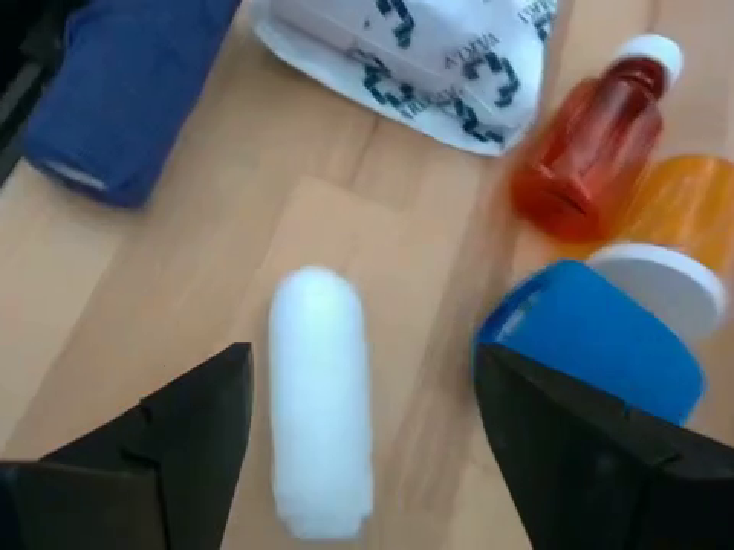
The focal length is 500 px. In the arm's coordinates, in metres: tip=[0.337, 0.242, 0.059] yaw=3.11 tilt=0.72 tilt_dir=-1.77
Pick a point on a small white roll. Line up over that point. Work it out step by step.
Small white roll: at (317, 333)
Going straight down, the gripper lands at: (331, 384)
Offset right in the image ~ -0.004 m
Offset up in the image ~ 0.015 m
Image right, in the arm's axes = (cos(yaw), sin(yaw)) = (cos(3.11), sin(3.11)) = (-1.000, 0.032)
Image up, in the arm's axes = (-sin(yaw), cos(yaw)) = (-0.032, -1.000)
Move = offset right * image right + offset up * image up = -0.004 * (-1.000, 0.032) + 0.015 * (-0.032, -1.000) = (0.004, -0.015) m
Target = tip + move = (0.337, 0.242) + (0.004, -0.015) = (0.341, 0.227) m
Distance to move = sqrt(0.004**2 + (-0.015)**2) = 0.016 m
Already lined up (within 0.02 m)? 0.016 < 0.02, so yes
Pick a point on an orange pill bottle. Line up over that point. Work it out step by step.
Orange pill bottle: at (584, 159)
Going straight down, the gripper lands at: (331, 384)
Offset right in the image ~ 0.098 m
Offset up in the image ~ 0.086 m
Image right, in the arm's axes = (cos(yaw), sin(yaw)) = (cos(3.11), sin(3.11)) = (-1.000, 0.032)
Image up, in the arm's axes = (-sin(yaw), cos(yaw)) = (-0.032, -1.000)
Move = offset right * image right + offset up * image up = 0.098 * (-1.000, 0.032) + 0.086 * (-0.032, -1.000) = (-0.101, -0.083) m
Target = tip + move = (0.337, 0.242) + (-0.101, -0.083) = (0.236, 0.159) m
Distance to move = sqrt((-0.101)**2 + (-0.083)**2) = 0.131 m
Already lined up (within 0.02 m)? 0.131 >= 0.02, so no
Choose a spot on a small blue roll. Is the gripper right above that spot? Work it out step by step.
Small blue roll: at (116, 104)
Going straight down, the gripper lands at: (331, 384)
Offset right in the image ~ -0.069 m
Offset up in the image ~ 0.085 m
Image right, in the arm's axes = (cos(yaw), sin(yaw)) = (cos(3.11), sin(3.11)) = (-1.000, 0.032)
Image up, in the arm's axes = (-sin(yaw), cos(yaw)) = (-0.032, -1.000)
Move = offset right * image right + offset up * image up = -0.069 * (-1.000, 0.032) + 0.085 * (-0.032, -1.000) = (0.066, -0.087) m
Target = tip + move = (0.337, 0.242) + (0.066, -0.087) = (0.403, 0.155) m
Distance to move = sqrt(0.066**2 + (-0.087)**2) = 0.109 m
Lined up (within 0.02 m)? 0.109 >= 0.02, so no
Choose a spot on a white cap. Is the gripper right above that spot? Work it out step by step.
White cap: at (667, 281)
Going straight down, the gripper lands at: (331, 384)
Offset right in the image ~ 0.115 m
Offset up in the image ~ 0.036 m
Image right, in the arm's axes = (cos(yaw), sin(yaw)) = (cos(3.11), sin(3.11)) = (-1.000, 0.032)
Image up, in the arm's axes = (-sin(yaw), cos(yaw)) = (-0.032, -1.000)
Move = offset right * image right + offset up * image up = 0.115 * (-1.000, 0.032) + 0.036 * (-0.032, -1.000) = (-0.116, -0.032) m
Target = tip + move = (0.337, 0.242) + (-0.116, -0.032) = (0.221, 0.210) m
Distance to move = sqrt((-0.116)**2 + (-0.032)**2) = 0.120 m
Lined up (within 0.02 m)? 0.120 >= 0.02, so no
